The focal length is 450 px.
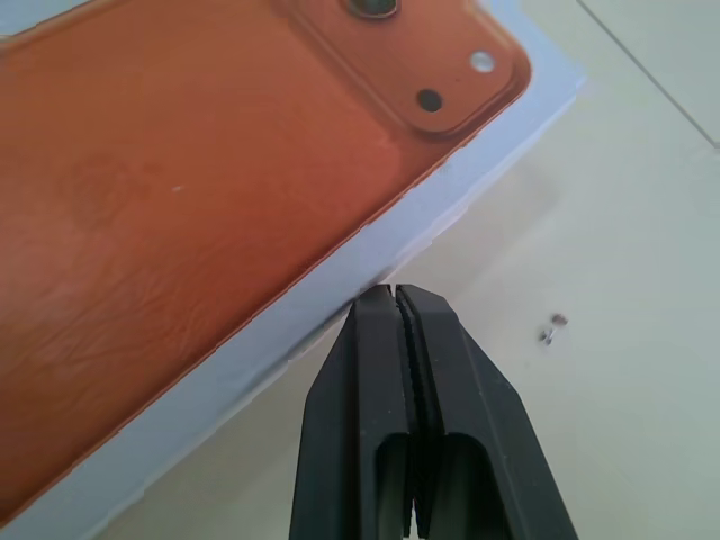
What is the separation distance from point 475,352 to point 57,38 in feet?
0.37

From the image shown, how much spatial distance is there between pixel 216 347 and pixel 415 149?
0.06 meters

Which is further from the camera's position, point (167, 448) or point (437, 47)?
point (437, 47)

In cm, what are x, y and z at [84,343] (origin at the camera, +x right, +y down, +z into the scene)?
(-5.1, 1.4, 8.3)

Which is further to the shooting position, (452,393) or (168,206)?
(168,206)

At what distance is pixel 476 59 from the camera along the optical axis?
11.1 centimetres

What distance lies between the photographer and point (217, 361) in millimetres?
82

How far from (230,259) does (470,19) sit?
0.290 feet

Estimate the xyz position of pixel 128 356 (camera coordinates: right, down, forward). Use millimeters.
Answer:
(-42, 16, 83)

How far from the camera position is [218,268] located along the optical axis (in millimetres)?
90

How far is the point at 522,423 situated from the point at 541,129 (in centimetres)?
7.9

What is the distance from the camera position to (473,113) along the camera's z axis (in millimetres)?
107

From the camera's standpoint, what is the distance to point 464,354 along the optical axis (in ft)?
0.23

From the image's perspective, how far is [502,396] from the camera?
6.5 centimetres

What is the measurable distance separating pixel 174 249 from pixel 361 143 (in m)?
0.05

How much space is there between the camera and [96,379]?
81 millimetres

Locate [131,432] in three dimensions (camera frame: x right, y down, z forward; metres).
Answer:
(-0.039, 0.028, 0.077)

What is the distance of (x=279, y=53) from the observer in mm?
108

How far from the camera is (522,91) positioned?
11.1cm

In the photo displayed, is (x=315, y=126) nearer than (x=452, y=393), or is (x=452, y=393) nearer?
(x=452, y=393)
